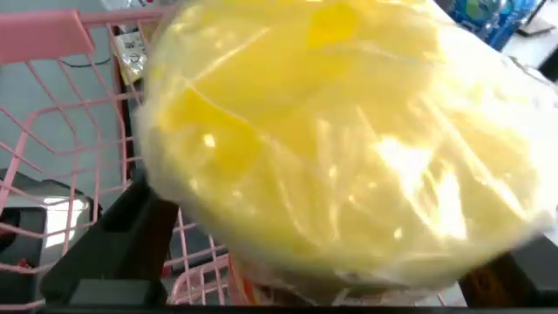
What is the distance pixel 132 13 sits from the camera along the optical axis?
21.7cm

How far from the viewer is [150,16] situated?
0.723ft
